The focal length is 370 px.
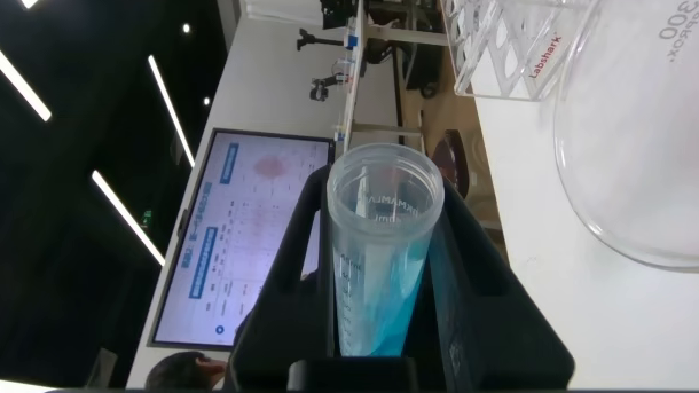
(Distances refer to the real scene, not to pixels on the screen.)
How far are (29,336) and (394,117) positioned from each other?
4235mm

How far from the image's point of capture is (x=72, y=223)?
11.865 ft

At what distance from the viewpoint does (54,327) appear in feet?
11.800

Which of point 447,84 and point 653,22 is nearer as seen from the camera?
point 653,22

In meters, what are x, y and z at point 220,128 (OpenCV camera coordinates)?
(-1.185, -0.622, 3.385)

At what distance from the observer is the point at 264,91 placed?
12.645ft

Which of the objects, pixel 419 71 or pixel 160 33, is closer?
pixel 419 71

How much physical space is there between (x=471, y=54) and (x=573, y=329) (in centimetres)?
20.5

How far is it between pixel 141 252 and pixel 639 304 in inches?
206.59

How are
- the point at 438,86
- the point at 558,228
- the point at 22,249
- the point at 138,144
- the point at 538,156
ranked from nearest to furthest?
the point at 558,228 < the point at 538,156 < the point at 438,86 < the point at 22,249 < the point at 138,144

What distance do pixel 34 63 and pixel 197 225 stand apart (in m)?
1.970

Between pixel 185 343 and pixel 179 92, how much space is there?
3503 mm

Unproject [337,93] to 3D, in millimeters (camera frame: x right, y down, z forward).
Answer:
(-130, -1110, 3979)

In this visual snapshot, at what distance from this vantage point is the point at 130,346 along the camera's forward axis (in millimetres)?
4660

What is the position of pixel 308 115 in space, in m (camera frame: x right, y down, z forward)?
(-0.417, -0.833, 3.783)

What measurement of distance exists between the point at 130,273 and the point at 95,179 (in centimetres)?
130.9

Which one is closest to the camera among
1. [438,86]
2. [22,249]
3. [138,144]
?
[438,86]

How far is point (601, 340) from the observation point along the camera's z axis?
0.727ft

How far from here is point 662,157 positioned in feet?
0.628

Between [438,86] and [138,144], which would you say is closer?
[438,86]

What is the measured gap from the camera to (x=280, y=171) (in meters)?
3.274

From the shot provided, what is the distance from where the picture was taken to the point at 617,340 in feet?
0.690

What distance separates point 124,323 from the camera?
4509 mm
